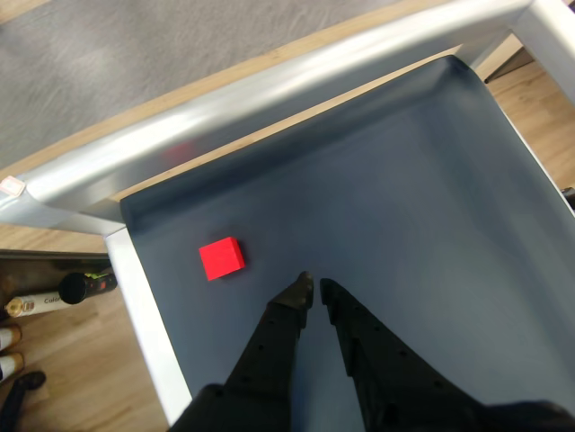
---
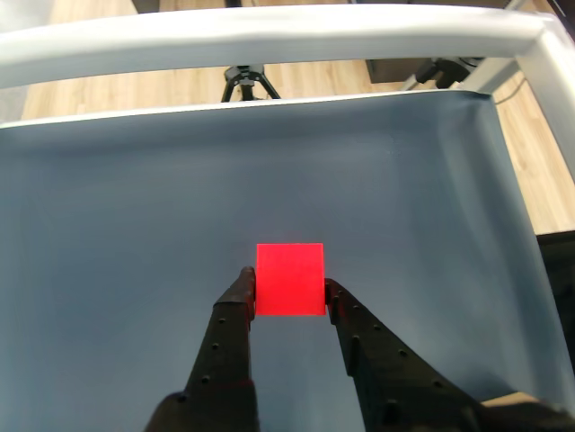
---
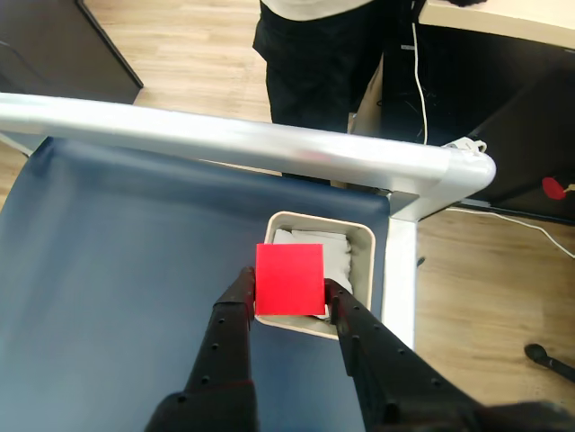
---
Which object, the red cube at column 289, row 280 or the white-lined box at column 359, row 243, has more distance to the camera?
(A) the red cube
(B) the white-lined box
B
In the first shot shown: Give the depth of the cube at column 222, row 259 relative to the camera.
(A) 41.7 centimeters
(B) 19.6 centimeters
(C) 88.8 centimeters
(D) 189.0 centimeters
B
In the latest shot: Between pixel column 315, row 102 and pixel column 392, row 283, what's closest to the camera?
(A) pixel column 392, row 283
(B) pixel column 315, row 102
A
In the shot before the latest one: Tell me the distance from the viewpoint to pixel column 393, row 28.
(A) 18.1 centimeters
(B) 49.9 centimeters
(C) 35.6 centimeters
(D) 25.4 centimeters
A
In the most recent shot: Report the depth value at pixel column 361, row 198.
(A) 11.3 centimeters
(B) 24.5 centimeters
B
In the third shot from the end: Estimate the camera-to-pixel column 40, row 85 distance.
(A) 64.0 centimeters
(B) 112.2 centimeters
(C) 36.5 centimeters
B
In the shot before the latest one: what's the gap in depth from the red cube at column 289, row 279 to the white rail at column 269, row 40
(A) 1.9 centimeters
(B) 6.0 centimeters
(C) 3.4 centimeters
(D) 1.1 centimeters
B
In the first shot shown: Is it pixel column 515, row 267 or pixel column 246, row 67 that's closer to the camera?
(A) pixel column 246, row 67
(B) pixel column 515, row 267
B
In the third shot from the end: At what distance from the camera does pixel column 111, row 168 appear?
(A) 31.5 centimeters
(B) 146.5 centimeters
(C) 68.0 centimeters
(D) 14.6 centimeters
D
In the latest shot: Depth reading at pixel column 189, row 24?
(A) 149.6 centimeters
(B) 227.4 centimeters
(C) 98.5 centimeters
A
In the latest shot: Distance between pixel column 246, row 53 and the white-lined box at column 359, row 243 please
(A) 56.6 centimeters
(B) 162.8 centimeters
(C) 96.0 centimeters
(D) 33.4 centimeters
B
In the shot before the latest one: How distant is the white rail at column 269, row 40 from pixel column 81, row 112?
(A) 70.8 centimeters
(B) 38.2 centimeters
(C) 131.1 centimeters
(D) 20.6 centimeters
C
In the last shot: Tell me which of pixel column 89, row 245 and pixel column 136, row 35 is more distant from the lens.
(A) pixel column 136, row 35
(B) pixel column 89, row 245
A
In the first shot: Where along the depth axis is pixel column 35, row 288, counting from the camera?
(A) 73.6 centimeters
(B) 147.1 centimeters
A
